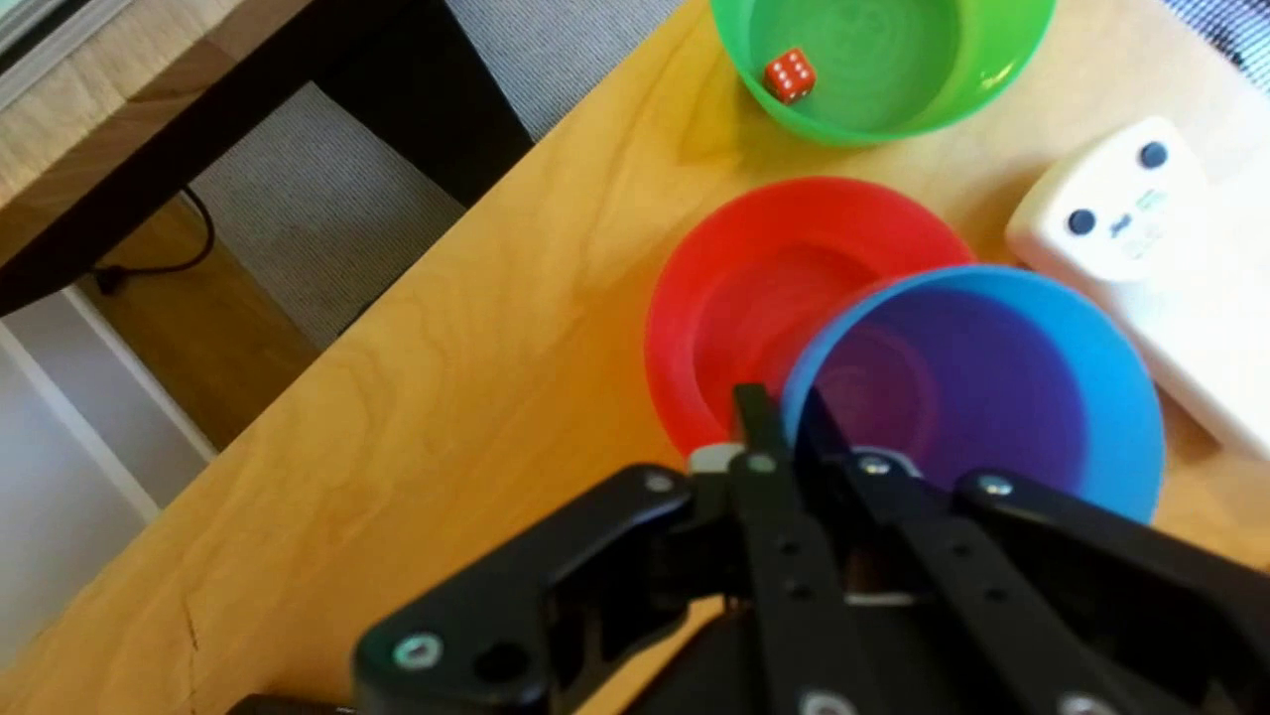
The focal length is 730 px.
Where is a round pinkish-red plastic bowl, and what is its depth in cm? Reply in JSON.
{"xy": [763, 268], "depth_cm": 29.4}
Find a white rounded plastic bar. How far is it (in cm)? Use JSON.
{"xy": [1142, 268], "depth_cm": 25.0}
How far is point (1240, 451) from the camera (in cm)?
27.0
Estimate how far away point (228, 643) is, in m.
0.31
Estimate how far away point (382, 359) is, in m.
0.31
